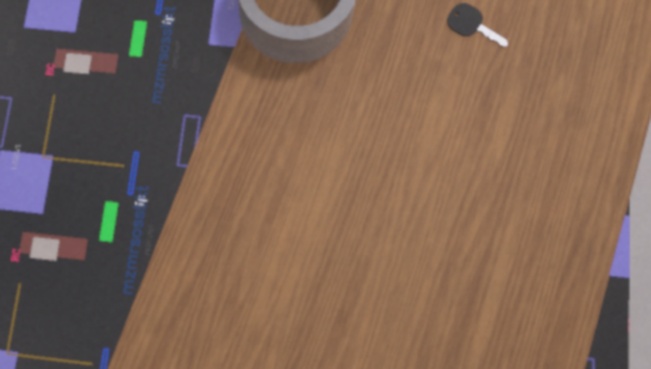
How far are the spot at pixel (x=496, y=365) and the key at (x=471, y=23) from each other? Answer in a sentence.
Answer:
Measured in 3D, the distance from the spot at pixel (x=496, y=365) to the key at (x=471, y=23) is 28.6 cm.
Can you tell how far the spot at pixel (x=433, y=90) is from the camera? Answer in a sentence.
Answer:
Seen from the camera, the spot at pixel (x=433, y=90) lies at a depth of 72.6 cm.
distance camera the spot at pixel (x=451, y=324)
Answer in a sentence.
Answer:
In camera coordinates, the spot at pixel (x=451, y=324) has a depth of 67.6 cm.
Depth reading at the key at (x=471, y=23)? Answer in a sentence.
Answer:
The scene depth at the key at (x=471, y=23) is 74.1 cm.
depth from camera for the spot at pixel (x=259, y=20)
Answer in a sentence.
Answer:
Seen from the camera, the spot at pixel (x=259, y=20) lies at a depth of 68.2 cm.
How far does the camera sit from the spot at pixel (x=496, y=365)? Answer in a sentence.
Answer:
From the lens, the spot at pixel (x=496, y=365) is about 67.0 cm away.
